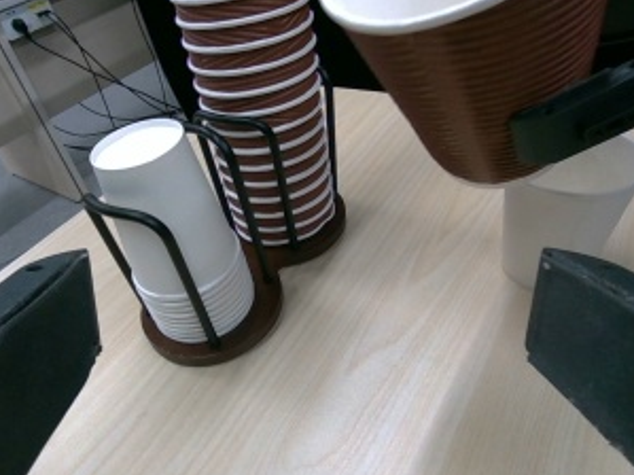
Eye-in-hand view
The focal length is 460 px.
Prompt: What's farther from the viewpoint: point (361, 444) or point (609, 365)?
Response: point (361, 444)

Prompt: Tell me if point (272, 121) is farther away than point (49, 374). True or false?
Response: true

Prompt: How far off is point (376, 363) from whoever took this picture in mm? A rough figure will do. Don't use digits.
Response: two hundred ninety-five millimetres

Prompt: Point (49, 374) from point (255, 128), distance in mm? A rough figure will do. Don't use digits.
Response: two hundred thirty-five millimetres

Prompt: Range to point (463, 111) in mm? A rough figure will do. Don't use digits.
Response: one hundred sixty-two millimetres

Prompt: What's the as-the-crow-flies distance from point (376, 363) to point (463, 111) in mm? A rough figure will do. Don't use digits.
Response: one hundred eighty-one millimetres

